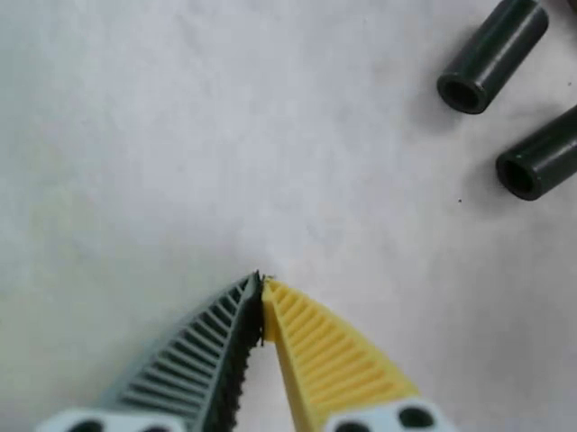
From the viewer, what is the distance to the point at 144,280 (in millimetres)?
142

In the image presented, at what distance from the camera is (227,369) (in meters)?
0.092

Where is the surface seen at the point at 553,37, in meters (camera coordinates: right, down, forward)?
(0.100, -0.069, 0.153)

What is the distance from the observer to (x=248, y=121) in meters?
0.147

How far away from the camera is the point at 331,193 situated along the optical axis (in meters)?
0.147

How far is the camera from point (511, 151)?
0.141 meters

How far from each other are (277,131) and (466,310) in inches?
3.67

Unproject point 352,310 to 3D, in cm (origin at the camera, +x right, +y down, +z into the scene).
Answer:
(2.2, 3.3, 14.4)

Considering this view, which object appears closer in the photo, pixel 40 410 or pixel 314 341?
pixel 314 341

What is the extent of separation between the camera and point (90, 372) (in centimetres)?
14.0

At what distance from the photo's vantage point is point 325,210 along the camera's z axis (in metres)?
0.146

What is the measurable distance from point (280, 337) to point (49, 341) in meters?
0.089

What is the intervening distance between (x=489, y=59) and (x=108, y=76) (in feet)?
0.432

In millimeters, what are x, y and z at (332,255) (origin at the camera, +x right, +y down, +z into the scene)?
(15, 13, 145)

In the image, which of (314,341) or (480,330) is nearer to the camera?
(314,341)

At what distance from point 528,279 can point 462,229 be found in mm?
30

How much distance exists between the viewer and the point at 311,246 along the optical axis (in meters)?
0.145

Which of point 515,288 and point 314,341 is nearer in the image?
point 314,341

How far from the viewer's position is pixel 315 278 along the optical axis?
0.145 m

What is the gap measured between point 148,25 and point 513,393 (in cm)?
18.5

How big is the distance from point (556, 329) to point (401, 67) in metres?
0.110
